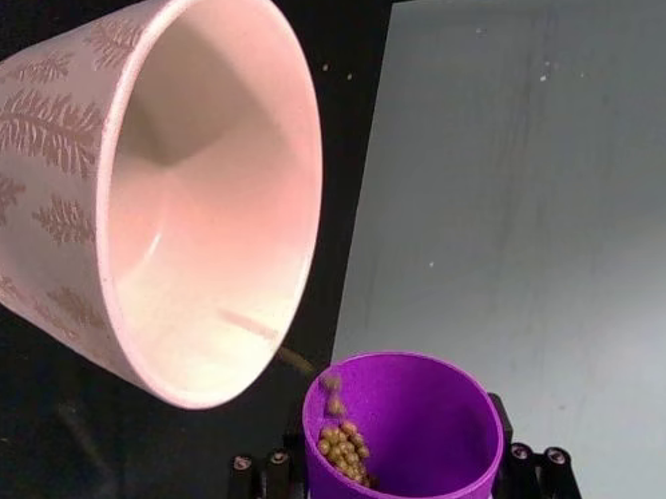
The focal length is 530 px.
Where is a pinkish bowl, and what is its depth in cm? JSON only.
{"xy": [24, 155], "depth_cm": 12.8}
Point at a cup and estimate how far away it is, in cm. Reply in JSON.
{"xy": [401, 428], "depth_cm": 16.4}
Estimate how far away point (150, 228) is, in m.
0.233
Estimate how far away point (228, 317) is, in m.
0.211
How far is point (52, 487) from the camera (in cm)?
20.9
